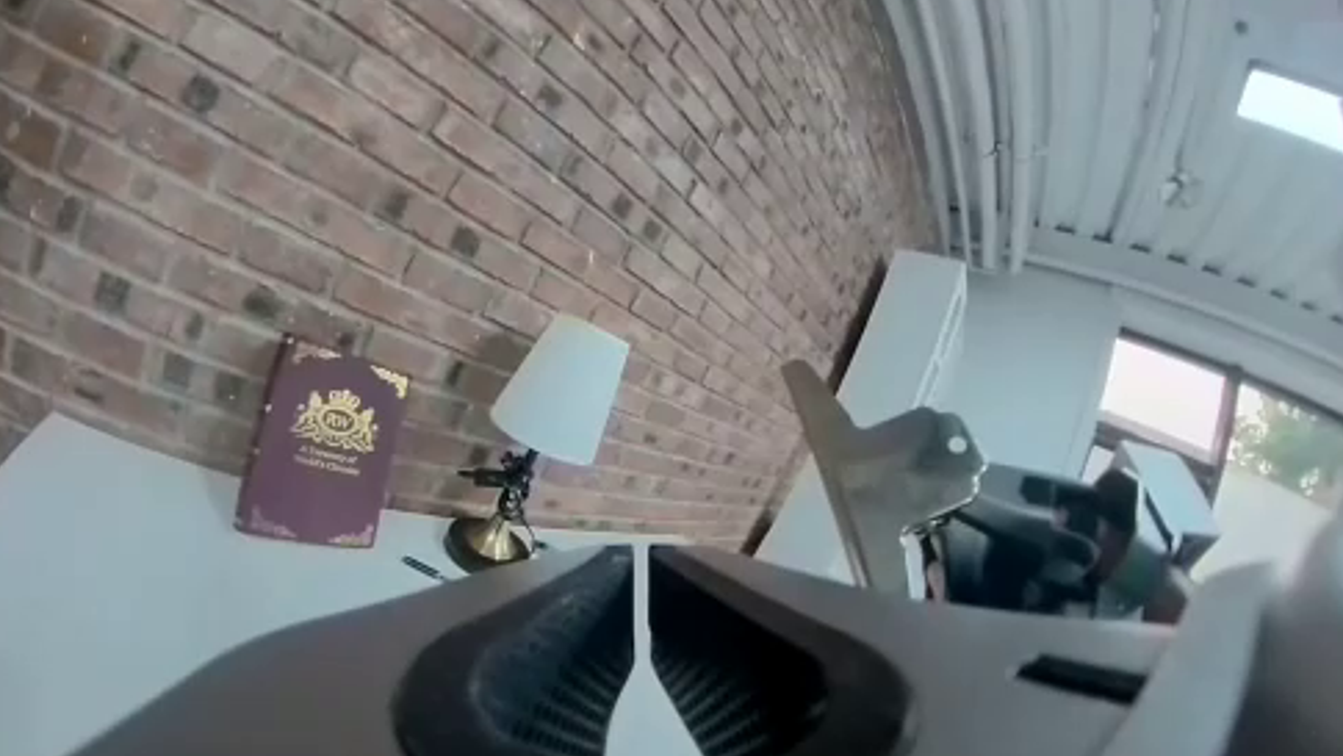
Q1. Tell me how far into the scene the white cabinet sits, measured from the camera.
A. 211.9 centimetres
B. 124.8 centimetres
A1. B

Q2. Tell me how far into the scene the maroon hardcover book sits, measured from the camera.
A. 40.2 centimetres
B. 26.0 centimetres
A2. A

